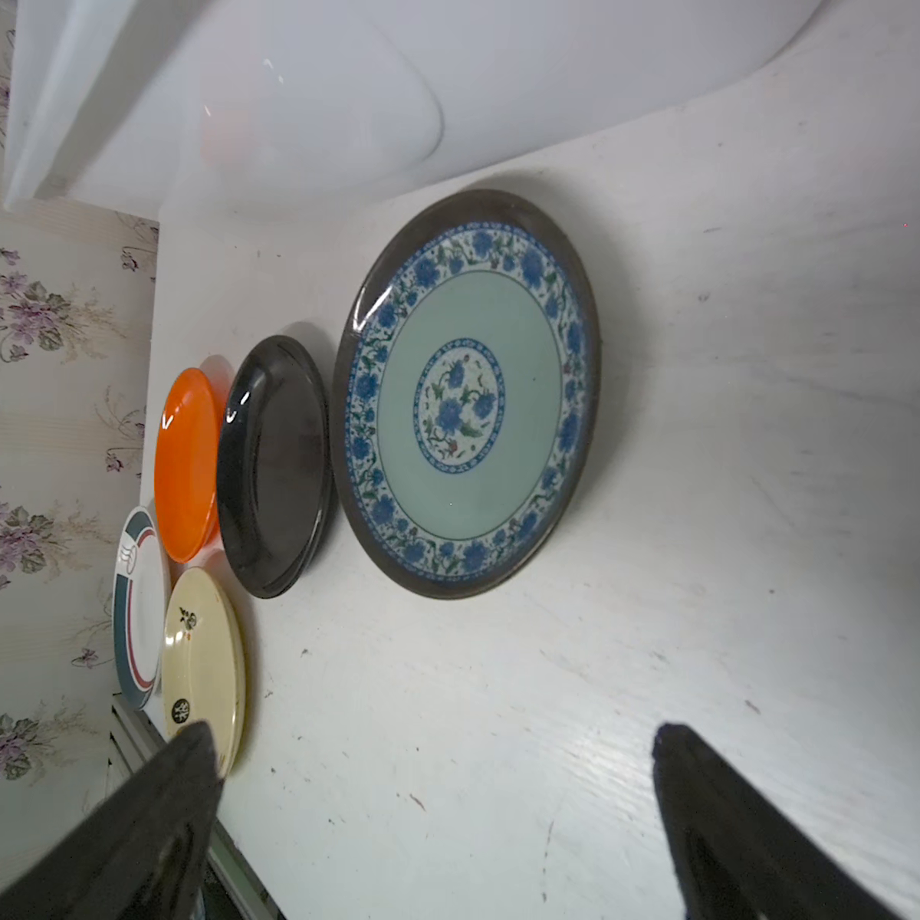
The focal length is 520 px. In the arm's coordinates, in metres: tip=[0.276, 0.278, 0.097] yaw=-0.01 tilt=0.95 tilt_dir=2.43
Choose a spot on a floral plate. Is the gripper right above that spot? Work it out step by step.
Floral plate: at (464, 400)
Spot straight below the gripper: (654, 655)
Offset right in the image: about -0.077 m
Offset up in the image: about 0.084 m
Image right, in the arm's axes = (cos(yaw), sin(yaw)) = (cos(-0.01), sin(-0.01)) = (1.000, -0.010)
Image up, in the arm's axes = (-sin(yaw), cos(yaw)) = (0.010, 1.000)
Move = offset right * image right + offset up * image up = -0.077 * (1.000, -0.010) + 0.084 * (0.010, 1.000) = (-0.076, 0.085) m
Target = tip + move = (0.276, 0.278) + (-0.076, 0.085) = (0.200, 0.363) m
Distance to move = sqrt((-0.076)^2 + 0.085^2) = 0.114 m
Lined up (within 0.02 m)? 0.114 >= 0.02, so no
